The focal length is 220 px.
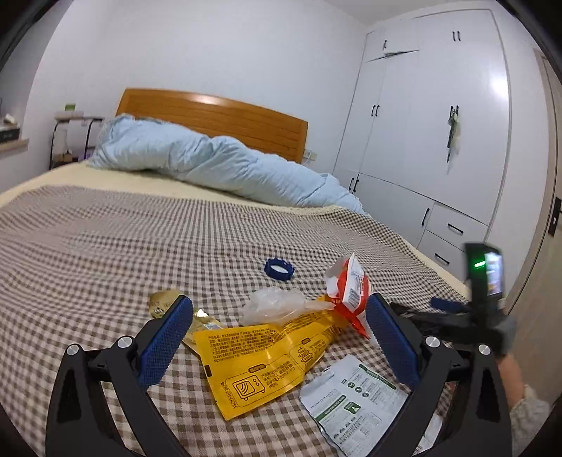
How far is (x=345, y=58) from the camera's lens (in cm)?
171.7

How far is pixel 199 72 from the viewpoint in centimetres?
141.5

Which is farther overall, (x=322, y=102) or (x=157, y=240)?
(x=322, y=102)

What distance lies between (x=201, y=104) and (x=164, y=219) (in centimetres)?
155.0

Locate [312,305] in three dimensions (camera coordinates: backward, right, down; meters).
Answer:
(-0.260, 0.044, 0.087)

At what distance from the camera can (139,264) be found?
28.7 centimetres

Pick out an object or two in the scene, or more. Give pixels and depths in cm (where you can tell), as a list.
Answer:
- white-and-green pouch (355,404): 15.7 cm
- bedside rack (70,133)
- yellow wrapper (266,362): 18.5 cm
- light blue duvet (210,165): 81.1 cm
- checked bedspread (105,253): 27.5 cm
- wooden headboard (218,116): 160.4 cm

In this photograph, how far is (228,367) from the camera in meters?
0.156

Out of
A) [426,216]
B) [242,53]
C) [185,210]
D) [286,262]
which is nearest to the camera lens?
[286,262]

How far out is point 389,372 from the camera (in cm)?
21.5

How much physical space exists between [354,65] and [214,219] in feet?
8.138

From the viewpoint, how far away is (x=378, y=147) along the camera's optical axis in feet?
5.347

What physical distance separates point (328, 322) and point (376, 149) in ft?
5.982

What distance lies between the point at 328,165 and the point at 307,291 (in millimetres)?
2096

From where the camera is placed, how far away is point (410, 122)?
1.281 m

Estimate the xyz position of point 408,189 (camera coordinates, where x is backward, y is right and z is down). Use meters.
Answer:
(-1.337, 0.950, -0.341)

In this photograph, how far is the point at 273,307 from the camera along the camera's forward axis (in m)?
0.235

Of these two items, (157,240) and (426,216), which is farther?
(426,216)
